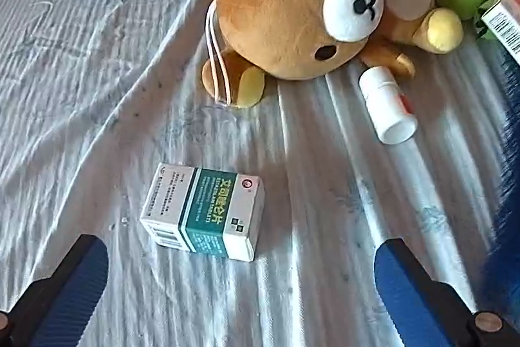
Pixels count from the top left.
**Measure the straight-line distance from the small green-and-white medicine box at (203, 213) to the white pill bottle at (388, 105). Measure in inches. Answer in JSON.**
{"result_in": 5}

